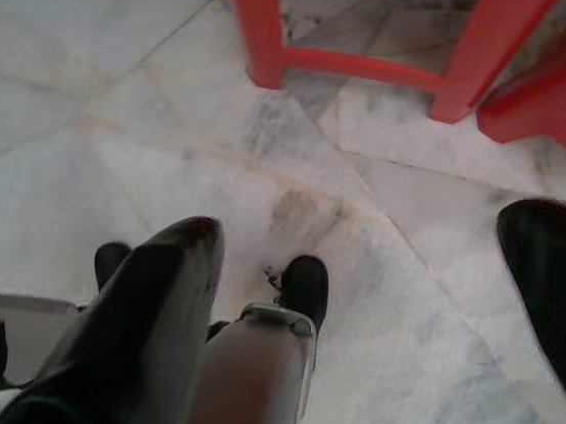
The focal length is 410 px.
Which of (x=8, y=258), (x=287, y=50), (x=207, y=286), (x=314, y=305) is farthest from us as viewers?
(x=8, y=258)

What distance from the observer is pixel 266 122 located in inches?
25.45

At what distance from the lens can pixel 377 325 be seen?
0.628 m

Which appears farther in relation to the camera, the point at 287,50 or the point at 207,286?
the point at 287,50

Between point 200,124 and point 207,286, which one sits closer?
point 207,286

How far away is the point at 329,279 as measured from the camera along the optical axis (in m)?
0.637

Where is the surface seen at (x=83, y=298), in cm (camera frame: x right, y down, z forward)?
(-32.6, 14.1, 68.4)

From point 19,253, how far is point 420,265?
648 millimetres

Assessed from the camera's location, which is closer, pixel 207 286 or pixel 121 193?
pixel 207 286

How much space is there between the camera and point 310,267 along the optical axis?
2.059 feet

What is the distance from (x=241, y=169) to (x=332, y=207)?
15.5 centimetres

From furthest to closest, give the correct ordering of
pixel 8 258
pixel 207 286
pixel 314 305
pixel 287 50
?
pixel 8 258
pixel 314 305
pixel 287 50
pixel 207 286

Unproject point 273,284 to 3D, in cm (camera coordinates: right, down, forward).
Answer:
(-1.4, 11.4, 64.8)

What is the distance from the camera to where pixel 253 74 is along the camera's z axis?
606 mm

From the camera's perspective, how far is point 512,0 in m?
0.336

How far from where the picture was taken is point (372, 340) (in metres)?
0.630

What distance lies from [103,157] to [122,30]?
0.206 m

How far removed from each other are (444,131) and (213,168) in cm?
35.7

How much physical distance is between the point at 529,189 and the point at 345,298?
31.9 cm

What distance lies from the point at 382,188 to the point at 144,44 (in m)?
0.440

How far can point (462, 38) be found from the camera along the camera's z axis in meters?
0.417

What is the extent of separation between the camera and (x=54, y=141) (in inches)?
26.97

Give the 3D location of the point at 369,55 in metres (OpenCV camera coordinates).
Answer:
(0.131, -0.237, 0.625)
